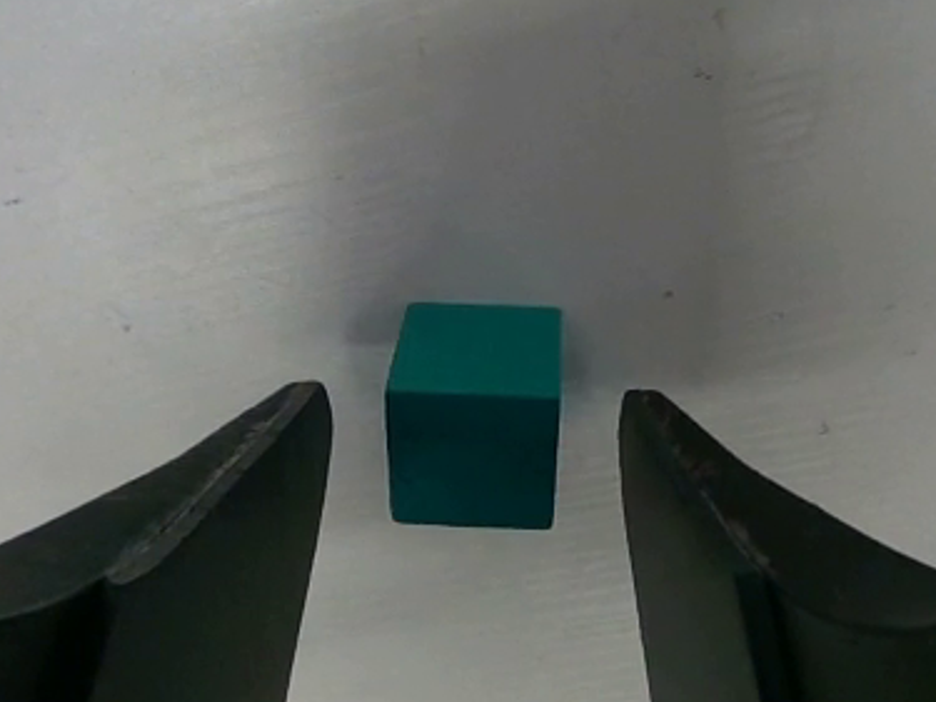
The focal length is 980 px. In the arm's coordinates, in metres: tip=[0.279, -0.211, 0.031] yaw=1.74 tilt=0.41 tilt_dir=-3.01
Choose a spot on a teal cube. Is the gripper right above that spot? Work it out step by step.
Teal cube: at (477, 368)
Spot straight below the gripper: (473, 406)
Error right in the image ≈ 0.002 m
Error up in the image ≈ 0.009 m
Image right, in the arm's axes = (cos(yaw), sin(yaw)) = (cos(1.74), sin(1.74)) = (-0.168, 0.986)
Image up, in the arm's axes = (-sin(yaw), cos(yaw)) = (-0.986, -0.168)
Move = error right × image right + error up × image up = 0.002 × (-0.168, 0.986) + 0.009 × (-0.986, -0.168) = (-0.009, 0.000) m
Goal = tip + move = (0.279, -0.211) + (-0.009, 0.000) = (0.270, -0.211) m
Distance to move = √((-0.009)² + 0.000²) = 0.009 m
Lined up (within 0.02 m)? 0.009 < 0.02, so yes
